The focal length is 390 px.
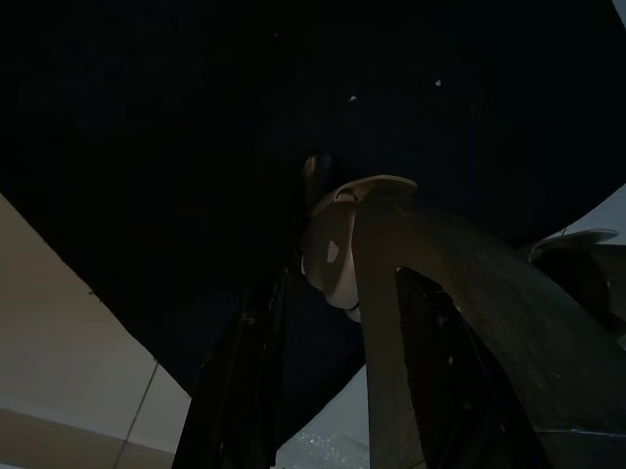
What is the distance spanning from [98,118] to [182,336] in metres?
0.351

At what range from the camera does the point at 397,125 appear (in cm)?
62.1

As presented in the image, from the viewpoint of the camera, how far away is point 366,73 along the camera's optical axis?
1.949ft

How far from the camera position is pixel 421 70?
61.1 centimetres

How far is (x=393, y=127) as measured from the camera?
0.620m

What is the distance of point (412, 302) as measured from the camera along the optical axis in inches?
4.01

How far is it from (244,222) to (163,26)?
0.293 m

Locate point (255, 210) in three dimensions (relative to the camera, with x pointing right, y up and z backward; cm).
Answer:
(-8.8, 3.8, -60.3)

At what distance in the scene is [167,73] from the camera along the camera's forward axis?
543 mm

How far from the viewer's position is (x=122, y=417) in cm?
65.1

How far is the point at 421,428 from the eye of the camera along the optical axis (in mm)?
90

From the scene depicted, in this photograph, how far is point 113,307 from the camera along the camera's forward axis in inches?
23.58

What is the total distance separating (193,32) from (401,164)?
365 mm

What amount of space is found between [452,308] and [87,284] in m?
0.621

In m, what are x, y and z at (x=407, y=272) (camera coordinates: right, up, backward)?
(0.027, -0.010, -0.111)

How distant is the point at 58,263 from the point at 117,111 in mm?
238

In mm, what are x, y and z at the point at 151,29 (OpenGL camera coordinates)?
(-221, 281, -529)

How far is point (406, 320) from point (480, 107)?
0.645 meters
